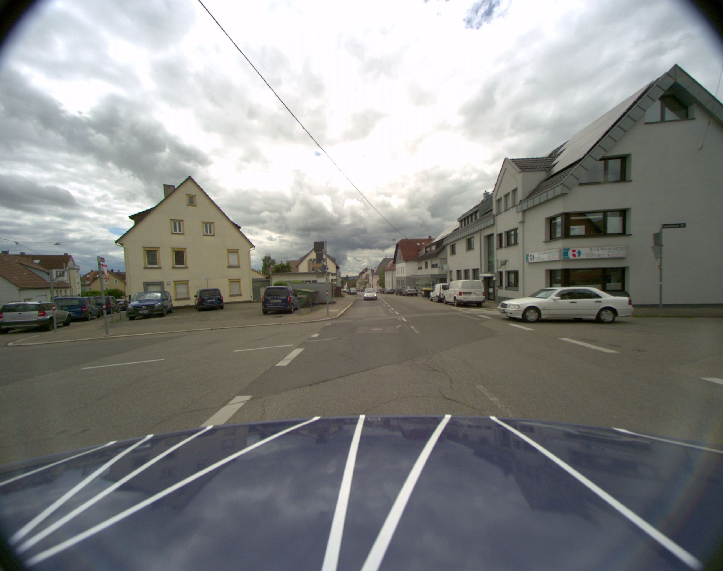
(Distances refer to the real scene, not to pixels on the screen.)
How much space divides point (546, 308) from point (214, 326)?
1444cm

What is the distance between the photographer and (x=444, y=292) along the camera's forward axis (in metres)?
21.6

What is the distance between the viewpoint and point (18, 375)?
5944 millimetres

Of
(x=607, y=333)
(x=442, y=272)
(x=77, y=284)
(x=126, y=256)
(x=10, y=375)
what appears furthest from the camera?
(x=77, y=284)

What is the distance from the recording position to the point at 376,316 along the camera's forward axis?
13.8m

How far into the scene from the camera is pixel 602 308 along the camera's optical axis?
9.65m

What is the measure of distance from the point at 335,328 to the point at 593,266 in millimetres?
13883

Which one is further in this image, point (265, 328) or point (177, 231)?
point (177, 231)

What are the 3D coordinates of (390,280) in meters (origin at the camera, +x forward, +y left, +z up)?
(78.33, -8.61, 2.27)

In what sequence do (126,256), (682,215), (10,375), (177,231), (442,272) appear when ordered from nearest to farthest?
1. (10,375)
2. (682,215)
3. (126,256)
4. (177,231)
5. (442,272)

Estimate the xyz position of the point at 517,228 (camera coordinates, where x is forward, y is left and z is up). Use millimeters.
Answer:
(18256, -11139, 4280)

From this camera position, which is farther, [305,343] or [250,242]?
[250,242]

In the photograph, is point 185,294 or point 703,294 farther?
point 185,294

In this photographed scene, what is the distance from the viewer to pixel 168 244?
23.3 meters

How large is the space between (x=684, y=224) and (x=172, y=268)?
3440 cm

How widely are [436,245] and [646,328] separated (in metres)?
35.0

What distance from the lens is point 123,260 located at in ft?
70.4

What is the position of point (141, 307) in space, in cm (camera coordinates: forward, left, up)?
(1656, 1448, -127)

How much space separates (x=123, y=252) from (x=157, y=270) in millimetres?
2617

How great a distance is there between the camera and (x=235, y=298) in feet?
87.1

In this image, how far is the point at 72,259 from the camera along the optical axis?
60.9 m

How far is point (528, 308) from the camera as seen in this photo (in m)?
10.00

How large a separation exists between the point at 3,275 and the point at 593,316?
60660mm
